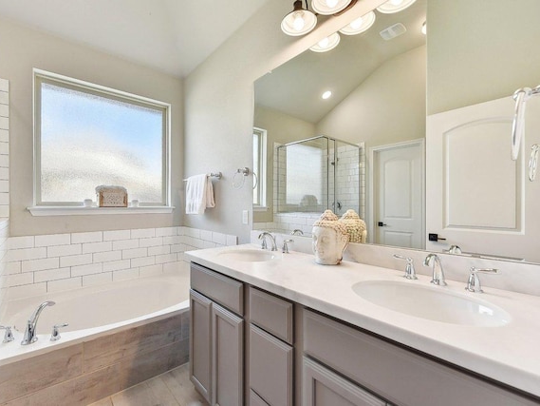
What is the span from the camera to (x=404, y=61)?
1261mm

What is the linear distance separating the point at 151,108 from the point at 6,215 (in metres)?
1.60

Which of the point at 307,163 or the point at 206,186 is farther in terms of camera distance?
the point at 206,186

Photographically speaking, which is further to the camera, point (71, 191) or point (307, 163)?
point (71, 191)

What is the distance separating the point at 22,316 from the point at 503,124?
3.03m

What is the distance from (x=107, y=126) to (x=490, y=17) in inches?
112

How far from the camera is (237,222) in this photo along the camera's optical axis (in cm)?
217

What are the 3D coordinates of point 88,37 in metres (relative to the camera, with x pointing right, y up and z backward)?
(-1.63, 1.48, -2.24)

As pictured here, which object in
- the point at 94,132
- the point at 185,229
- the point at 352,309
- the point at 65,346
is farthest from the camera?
the point at 185,229

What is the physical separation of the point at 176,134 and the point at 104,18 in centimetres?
115

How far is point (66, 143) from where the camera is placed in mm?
2251

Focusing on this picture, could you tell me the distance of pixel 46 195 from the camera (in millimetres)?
2152

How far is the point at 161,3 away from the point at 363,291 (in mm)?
2872

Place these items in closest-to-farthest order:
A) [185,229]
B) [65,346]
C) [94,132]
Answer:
1. [65,346]
2. [94,132]
3. [185,229]

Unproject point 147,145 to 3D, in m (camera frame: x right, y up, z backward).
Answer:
(-1.33, 0.63, -2.74)

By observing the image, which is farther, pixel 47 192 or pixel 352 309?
pixel 47 192

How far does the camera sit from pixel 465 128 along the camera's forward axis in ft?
3.51

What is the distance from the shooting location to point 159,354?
1.80 metres

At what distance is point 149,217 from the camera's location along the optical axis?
2.70 m

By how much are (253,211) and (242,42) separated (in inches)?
56.3

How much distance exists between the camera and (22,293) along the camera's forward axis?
1.98 m

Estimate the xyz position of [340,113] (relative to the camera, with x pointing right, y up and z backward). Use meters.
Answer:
(0.40, 0.52, -1.51)

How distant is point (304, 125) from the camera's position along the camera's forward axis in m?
1.72
